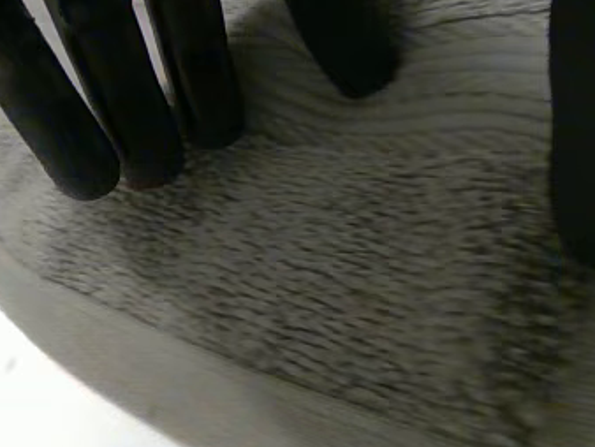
### How far is pixel (27, 439) from where the picture was taken? Round it.
16 cm.

### How far is pixel (71, 321) from where the picture was taken? Round it.
17 cm.

### How far is pixel (0, 442) from where the picture was taken? Round it.
17 cm.

### How far is pixel (43, 352) from where the picture was taken? Round it.
18 cm.

### What is the Euclidean distance between pixel (27, 439) and pixel (71, 321)? Round it.
3 cm.

